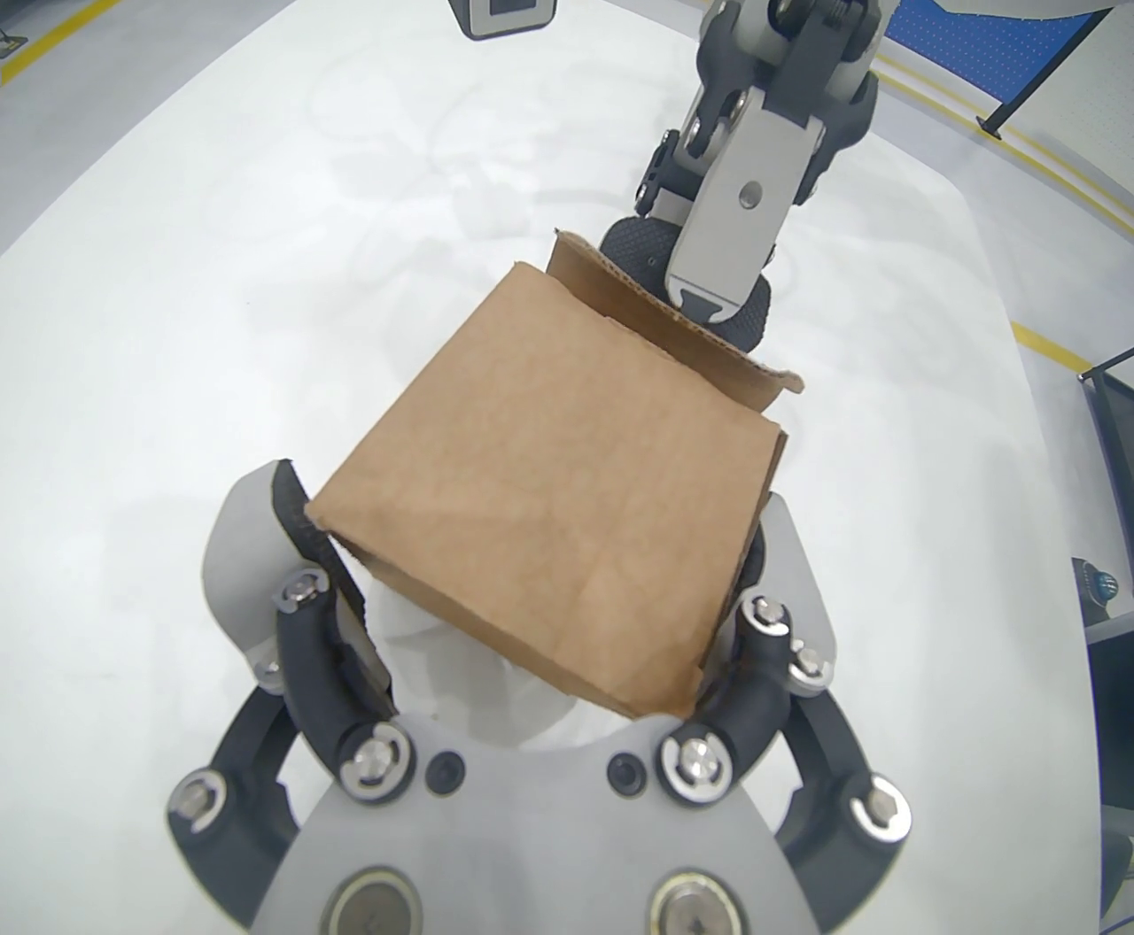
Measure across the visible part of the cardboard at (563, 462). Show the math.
Actual size ≈ 8.2 cm
Endpoints: (422, 372), (736, 573)
Size in the image = √((736 - 422)² + (573 - 372)²) = 373 px
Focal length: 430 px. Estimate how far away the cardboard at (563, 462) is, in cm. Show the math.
Depth = focal length × actual size / size in the image = 430 × 8.2 / 373 = 9.5 cm
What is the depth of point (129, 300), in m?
0.164
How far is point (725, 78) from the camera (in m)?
0.098
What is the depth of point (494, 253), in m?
0.214
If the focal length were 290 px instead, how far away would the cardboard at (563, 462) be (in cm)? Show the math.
Depth = focal length × actual size / size in the image = 290 × 8.2 / 373 = 6.4 cm
